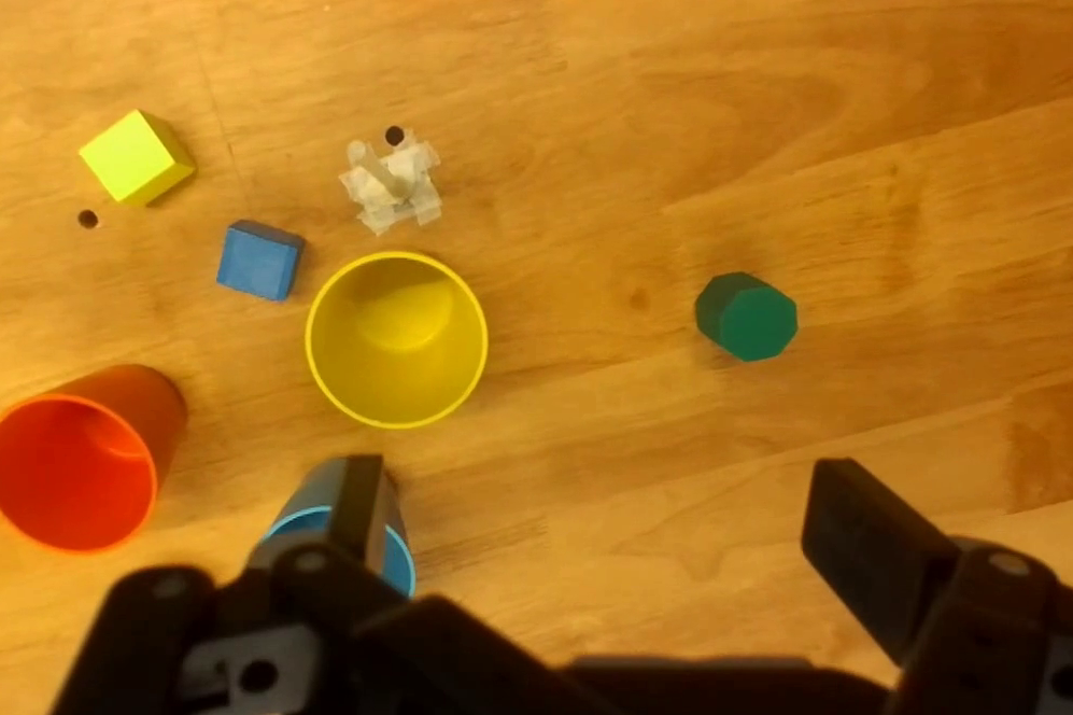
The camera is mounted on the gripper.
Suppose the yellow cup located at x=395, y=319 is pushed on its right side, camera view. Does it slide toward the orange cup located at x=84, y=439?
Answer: yes
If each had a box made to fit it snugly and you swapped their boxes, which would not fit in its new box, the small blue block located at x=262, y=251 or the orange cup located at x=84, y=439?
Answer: the orange cup
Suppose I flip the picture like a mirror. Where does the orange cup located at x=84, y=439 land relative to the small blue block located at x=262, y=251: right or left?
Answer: right
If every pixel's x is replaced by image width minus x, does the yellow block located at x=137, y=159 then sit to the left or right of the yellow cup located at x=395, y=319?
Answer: right
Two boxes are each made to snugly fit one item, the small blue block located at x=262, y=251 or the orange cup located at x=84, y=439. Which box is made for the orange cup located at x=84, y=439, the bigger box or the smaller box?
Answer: the bigger box
